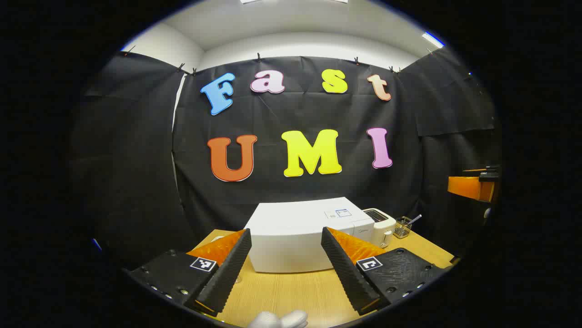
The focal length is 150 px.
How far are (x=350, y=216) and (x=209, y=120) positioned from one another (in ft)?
3.027

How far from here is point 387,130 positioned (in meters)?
0.777

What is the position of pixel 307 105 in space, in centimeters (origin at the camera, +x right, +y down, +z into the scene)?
(10.8, -41.8, 81.3)

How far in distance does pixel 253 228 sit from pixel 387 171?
33.55 inches

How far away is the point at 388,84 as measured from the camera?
2.576 ft

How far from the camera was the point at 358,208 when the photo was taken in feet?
1.468

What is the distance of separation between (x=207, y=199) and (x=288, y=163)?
21.44 inches

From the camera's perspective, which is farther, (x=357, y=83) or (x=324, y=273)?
(x=357, y=83)

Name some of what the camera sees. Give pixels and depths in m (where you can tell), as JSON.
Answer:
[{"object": "wooden table", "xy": [291, 291]}, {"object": "white microwave oven", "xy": [303, 234], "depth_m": 0.343}]

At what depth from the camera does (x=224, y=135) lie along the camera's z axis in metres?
0.780

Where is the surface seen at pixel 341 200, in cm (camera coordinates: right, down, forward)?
(21.5, 15.9, 56.1)

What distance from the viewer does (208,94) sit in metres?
0.745

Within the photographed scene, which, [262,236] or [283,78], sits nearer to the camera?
[262,236]

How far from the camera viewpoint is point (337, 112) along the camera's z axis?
820mm

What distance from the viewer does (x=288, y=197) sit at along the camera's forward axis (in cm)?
80.4

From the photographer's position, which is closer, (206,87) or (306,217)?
(306,217)

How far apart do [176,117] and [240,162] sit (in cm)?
58.4

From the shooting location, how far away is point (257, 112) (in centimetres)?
79.9
